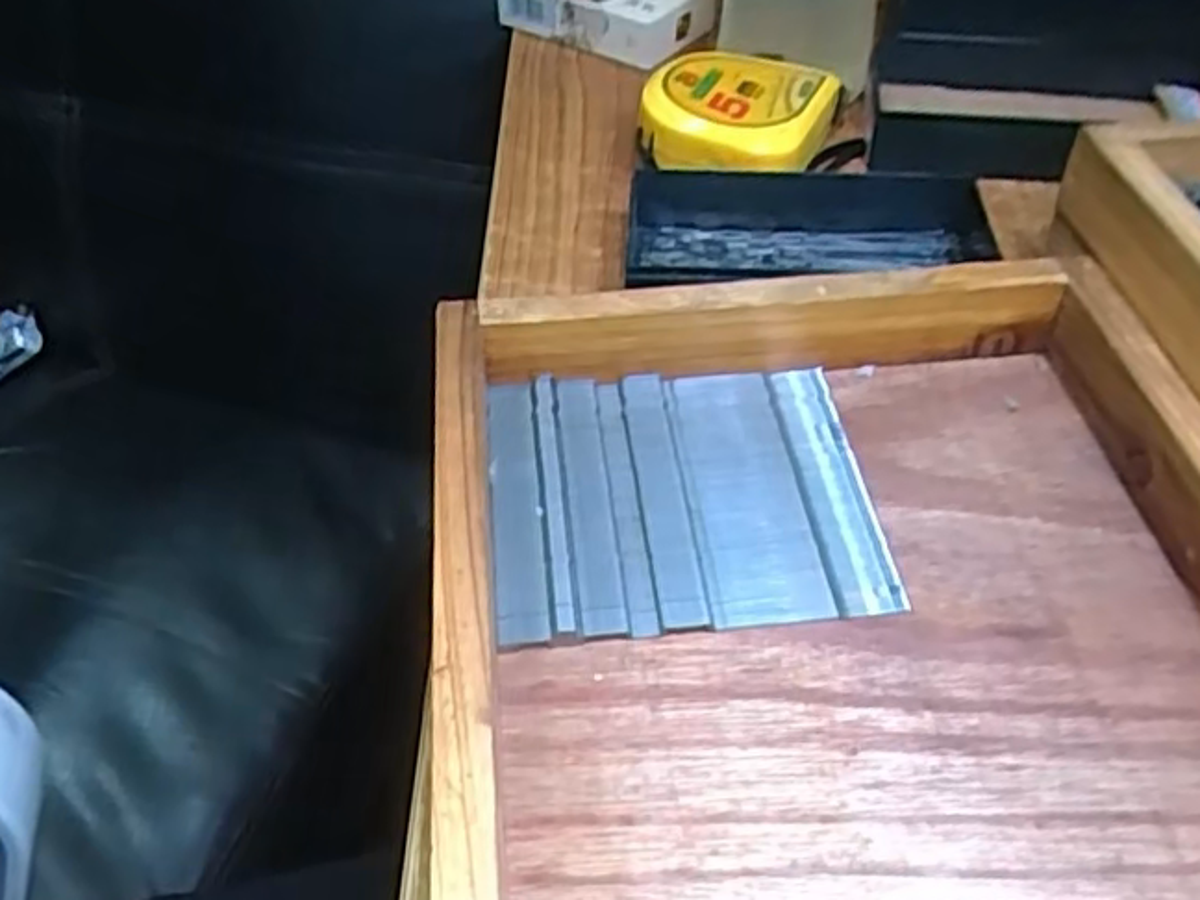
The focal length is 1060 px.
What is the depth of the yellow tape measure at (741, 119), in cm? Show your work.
Edge pixels: (638, 110), (836, 113)
Real size ≈ 7.6 cm
Apparent size = √((836 − 638)² + (113 − 110)²) = 198 px
Depth = focal length × real size / apparent size = 1060 × 7.6 / 198 = 40.7 cm
